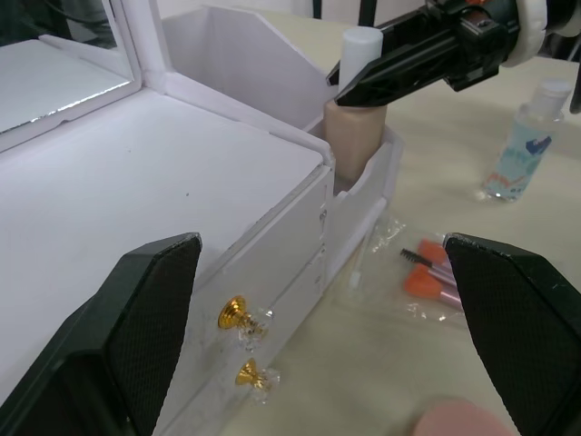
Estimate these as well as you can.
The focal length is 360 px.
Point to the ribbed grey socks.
Can't see any ribbed grey socks.
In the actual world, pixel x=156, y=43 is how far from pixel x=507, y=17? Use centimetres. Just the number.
19.8
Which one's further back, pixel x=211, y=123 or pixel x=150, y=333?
pixel x=211, y=123
